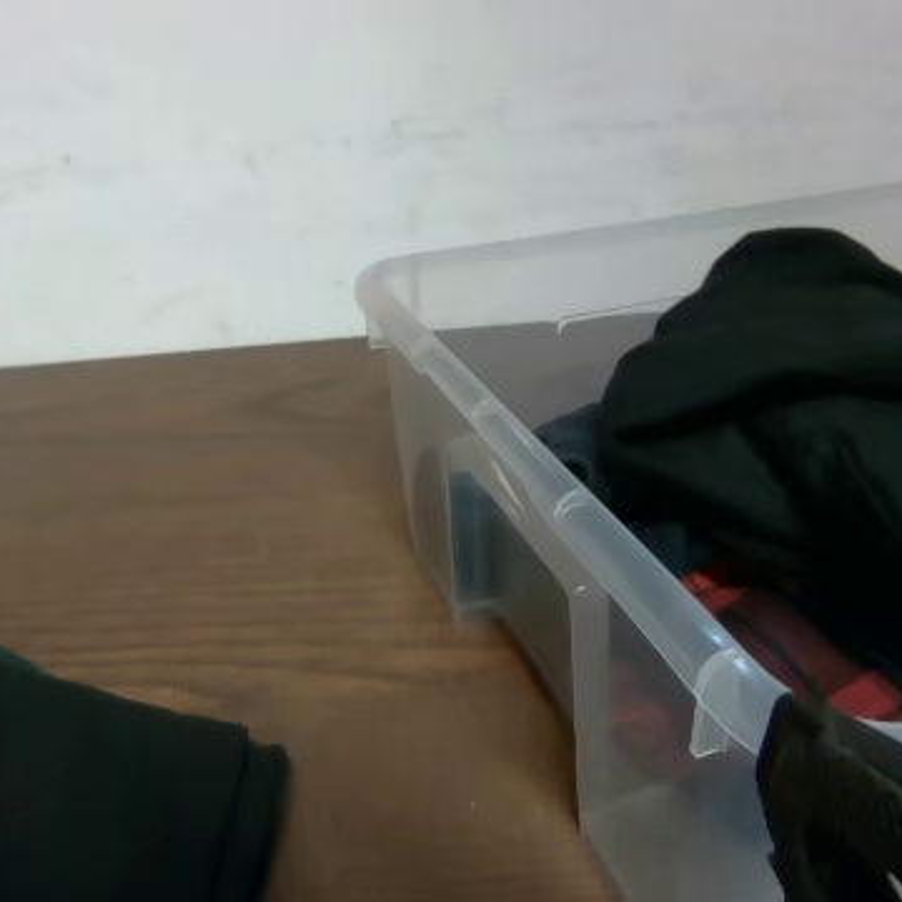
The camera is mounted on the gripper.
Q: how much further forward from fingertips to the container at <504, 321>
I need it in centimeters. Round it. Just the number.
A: 28
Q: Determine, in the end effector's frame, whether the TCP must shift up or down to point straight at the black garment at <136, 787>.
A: down
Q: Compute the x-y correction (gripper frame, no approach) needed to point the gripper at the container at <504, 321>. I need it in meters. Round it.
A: right: 0.07; down: 0.03
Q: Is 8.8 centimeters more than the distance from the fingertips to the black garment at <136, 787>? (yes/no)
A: no
